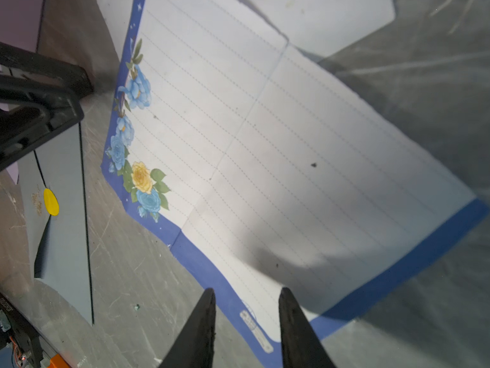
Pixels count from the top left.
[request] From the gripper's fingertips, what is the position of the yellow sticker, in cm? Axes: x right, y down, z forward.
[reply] (-18.9, -3.0, 11.0)
